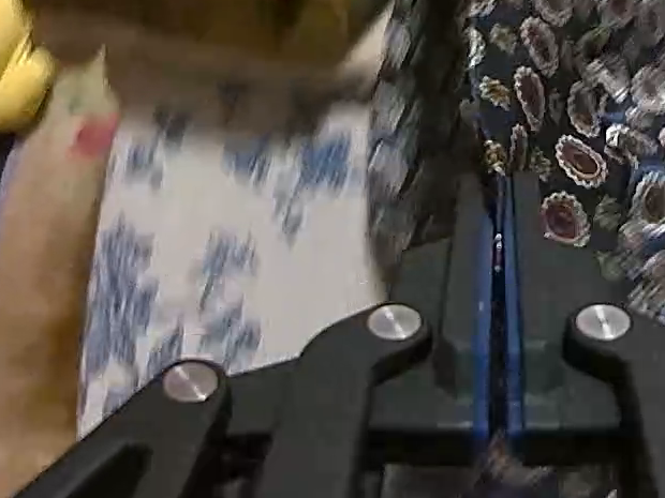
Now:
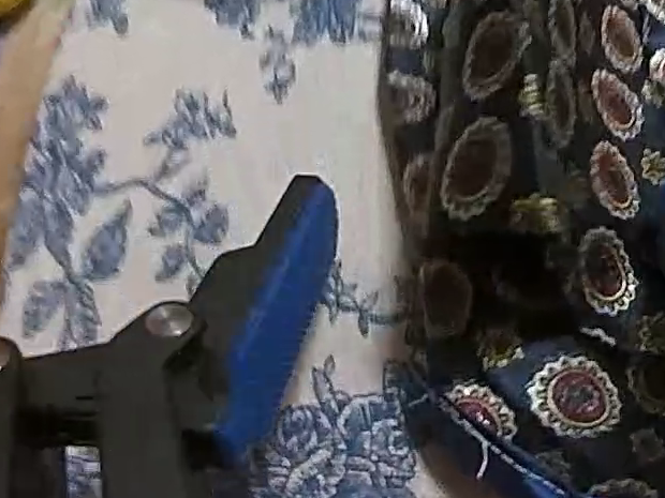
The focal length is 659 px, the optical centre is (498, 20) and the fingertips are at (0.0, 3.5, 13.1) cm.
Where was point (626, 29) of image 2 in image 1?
[583, 150]
